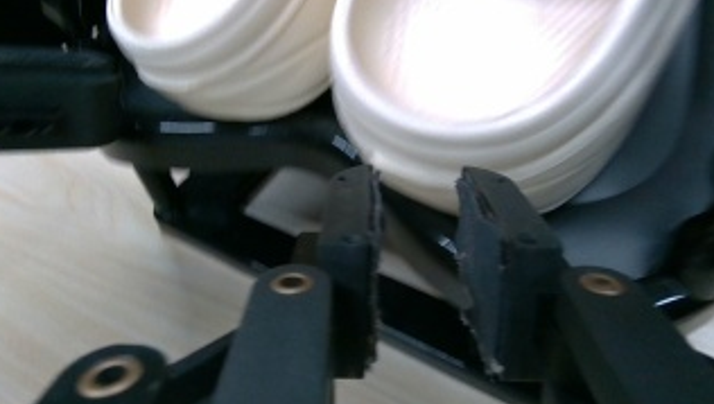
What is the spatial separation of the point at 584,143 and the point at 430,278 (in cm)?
6.2

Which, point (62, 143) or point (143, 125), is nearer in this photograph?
point (62, 143)

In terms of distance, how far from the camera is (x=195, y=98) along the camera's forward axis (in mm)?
174

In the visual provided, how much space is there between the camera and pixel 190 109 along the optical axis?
0.19 meters

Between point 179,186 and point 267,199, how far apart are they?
0.185ft

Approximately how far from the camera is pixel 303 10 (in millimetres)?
162

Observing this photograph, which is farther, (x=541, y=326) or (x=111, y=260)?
(x=111, y=260)

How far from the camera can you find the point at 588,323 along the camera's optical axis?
0.06 m

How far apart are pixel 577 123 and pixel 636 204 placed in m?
0.03

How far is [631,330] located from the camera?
6.2 centimetres

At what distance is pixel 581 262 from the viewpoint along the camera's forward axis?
0.14 m

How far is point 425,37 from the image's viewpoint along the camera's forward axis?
0.503 ft

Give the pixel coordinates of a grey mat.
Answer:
[676,132]

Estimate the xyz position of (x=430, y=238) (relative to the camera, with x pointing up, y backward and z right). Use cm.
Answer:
(-1.1, -14.7, 2.2)

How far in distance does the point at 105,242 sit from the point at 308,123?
19.8 cm

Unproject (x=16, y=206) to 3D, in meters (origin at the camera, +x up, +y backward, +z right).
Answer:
(-0.003, -0.343, -0.232)

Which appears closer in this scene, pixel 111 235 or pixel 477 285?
pixel 477 285

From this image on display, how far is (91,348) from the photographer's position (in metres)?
0.26
